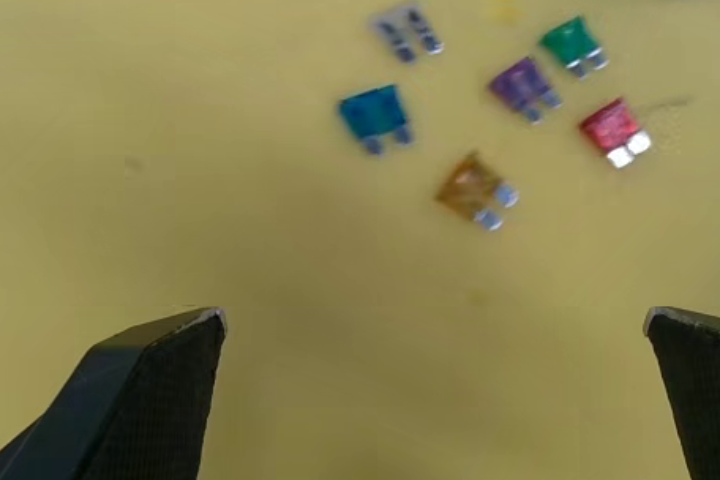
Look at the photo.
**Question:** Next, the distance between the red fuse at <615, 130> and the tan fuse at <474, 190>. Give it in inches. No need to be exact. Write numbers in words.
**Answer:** two inches

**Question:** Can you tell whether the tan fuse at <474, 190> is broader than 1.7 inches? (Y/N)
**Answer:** N

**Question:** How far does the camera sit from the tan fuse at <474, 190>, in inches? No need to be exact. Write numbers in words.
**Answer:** seven inches

